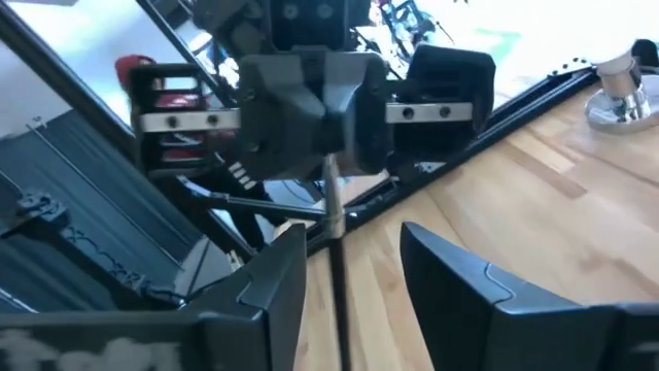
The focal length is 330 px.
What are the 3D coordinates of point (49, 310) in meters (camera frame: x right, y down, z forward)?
(-1.832, 0.841, 2.194)

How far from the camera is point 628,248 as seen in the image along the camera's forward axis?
0.346m

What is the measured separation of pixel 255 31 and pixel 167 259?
11.349ft

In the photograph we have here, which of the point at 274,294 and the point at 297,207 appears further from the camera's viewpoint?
the point at 297,207

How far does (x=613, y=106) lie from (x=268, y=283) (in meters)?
0.596

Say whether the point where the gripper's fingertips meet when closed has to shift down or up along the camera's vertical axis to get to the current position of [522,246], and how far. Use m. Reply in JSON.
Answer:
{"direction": "down", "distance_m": 0.062}

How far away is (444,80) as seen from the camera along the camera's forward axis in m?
0.184

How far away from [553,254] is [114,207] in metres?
3.337

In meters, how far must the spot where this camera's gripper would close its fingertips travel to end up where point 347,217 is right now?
0.548

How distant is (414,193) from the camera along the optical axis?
25.17 inches

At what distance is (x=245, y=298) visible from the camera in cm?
6.0

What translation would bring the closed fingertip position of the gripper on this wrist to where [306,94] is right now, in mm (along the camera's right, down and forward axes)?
(-19, -55, 30)

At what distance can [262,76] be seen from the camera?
145mm

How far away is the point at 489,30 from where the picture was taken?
3.425 m

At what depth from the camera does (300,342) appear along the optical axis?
1.718 ft

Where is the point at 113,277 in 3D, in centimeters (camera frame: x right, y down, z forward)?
(-45.0, 19.9, 70.1)

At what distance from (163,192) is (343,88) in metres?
0.546

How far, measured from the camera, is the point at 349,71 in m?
0.152

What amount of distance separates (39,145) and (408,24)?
3.597 metres

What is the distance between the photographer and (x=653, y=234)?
343 millimetres

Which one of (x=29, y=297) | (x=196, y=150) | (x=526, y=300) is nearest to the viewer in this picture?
(x=526, y=300)

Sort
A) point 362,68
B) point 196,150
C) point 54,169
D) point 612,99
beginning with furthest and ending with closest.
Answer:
point 54,169
point 612,99
point 196,150
point 362,68

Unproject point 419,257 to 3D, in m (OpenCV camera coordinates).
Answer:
(0.025, 0.020, 0.090)

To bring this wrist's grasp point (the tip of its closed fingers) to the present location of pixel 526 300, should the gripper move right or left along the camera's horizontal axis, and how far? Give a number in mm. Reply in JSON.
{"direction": "right", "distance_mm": 26}

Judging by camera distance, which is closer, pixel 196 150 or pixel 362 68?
pixel 362 68

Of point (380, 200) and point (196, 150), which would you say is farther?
point (380, 200)

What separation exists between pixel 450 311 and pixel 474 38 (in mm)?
4064
